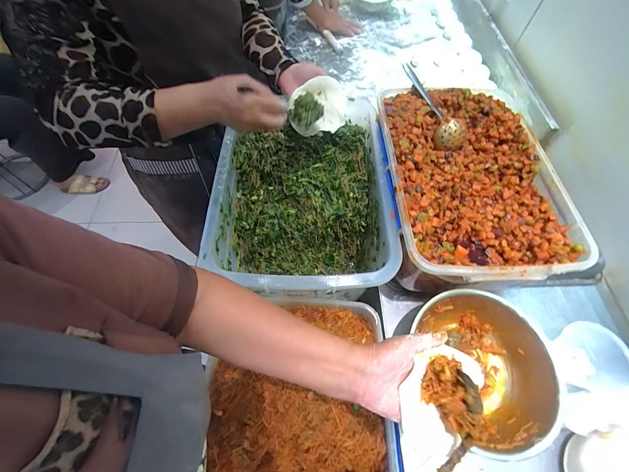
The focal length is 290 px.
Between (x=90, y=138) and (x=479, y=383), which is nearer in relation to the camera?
(x=479, y=383)

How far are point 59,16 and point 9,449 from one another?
20.50 inches

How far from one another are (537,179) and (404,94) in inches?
12.13

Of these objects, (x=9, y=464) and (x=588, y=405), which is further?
(x=588, y=405)

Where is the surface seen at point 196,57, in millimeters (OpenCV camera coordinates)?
(-202, -305, 497)

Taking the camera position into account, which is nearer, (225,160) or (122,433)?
(122,433)

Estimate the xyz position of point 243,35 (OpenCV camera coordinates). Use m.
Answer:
(-0.162, -0.453, 0.658)

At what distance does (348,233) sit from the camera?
0.65m

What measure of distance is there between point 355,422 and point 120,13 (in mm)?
725

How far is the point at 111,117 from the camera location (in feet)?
1.39

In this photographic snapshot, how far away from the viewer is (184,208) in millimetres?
786

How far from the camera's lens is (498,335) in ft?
1.75

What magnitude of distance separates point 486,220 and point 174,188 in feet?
2.30

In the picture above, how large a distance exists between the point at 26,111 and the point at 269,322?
1598 mm

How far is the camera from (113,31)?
45.7 cm

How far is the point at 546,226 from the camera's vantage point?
0.50 m

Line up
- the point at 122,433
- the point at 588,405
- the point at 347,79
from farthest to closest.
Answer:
the point at 347,79
the point at 588,405
the point at 122,433

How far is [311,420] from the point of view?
1.437 feet

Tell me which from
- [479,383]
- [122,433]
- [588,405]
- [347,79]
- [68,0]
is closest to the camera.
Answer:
[122,433]

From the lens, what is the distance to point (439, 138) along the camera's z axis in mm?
550

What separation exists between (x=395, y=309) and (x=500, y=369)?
0.669 feet

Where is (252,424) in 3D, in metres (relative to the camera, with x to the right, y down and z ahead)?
(-0.092, 0.284, 0.437)

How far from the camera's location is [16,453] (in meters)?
0.15
